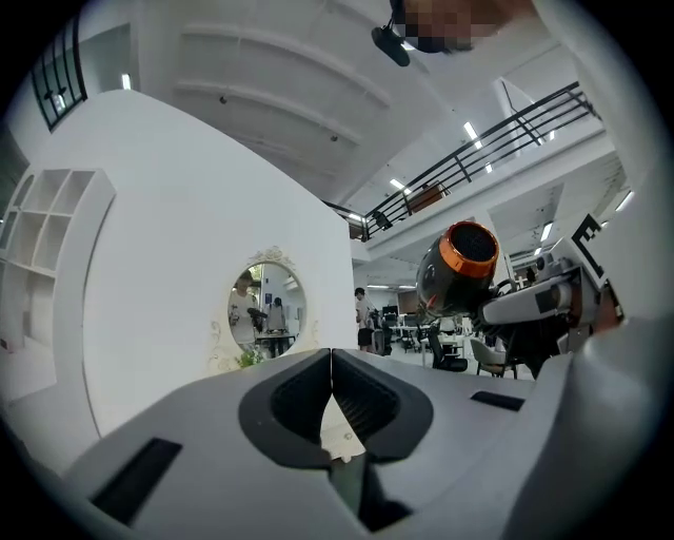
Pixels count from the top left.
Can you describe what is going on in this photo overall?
A wide fisheye view looks past a gripper's dark jaws into a bright, white, open-plan room with an upper level behind black railings. On the right, a robotic arm is next to a dark device with an orange rim, and on the left there is a white wall and shelving. People, chairs and desks can be seen further back.

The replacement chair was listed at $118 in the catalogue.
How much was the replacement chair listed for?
$118

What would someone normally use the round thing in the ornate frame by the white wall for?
It is a mirror, normally used for looking at your own reflection.

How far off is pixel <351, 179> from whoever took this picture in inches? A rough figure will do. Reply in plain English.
Pixel <351, 179> has a depth from the camera of 198 in.

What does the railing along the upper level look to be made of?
It looks like it is made of black-painted metal.

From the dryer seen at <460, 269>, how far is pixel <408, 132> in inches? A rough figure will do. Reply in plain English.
distance from the dryer seen at <460, 269> to pixel <408, 132> is roughly 208 in

